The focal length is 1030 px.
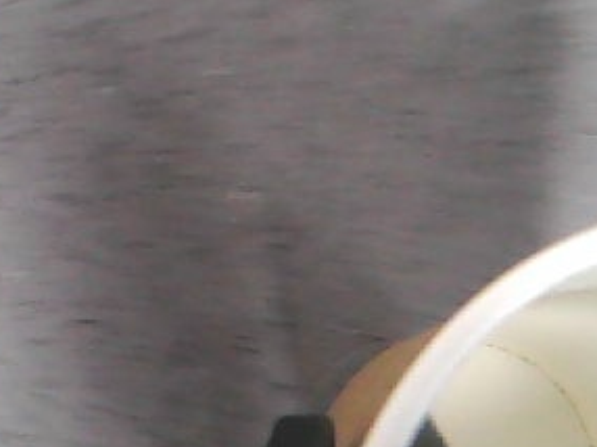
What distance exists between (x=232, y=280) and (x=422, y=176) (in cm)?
5.5

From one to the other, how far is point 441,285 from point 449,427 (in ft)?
0.213

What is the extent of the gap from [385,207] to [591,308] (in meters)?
0.115

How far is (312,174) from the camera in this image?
0.857 feet

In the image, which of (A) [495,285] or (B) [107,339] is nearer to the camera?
(A) [495,285]

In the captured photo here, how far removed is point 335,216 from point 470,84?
5.0 centimetres

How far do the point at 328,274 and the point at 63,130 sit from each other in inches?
2.97

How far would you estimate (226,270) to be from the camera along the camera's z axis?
256 millimetres

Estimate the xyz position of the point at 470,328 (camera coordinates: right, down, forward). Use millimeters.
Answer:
(16, 10, 95)

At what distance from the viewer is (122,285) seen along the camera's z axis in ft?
0.837

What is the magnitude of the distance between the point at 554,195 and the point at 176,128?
9.8cm

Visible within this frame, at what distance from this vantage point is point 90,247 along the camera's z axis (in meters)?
0.256

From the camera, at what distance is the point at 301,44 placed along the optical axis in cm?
26.6

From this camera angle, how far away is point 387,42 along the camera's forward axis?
0.267 meters

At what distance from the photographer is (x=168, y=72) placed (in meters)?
0.263

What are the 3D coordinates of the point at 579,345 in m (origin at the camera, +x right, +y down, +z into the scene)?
(0.047, 0.021, 0.172)

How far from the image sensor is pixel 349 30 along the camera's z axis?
268 millimetres

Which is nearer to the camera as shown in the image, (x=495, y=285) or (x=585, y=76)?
(x=495, y=285)

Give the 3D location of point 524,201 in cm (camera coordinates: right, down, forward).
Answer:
(5.8, -0.6, 26.3)

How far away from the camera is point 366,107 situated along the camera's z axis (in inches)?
10.42
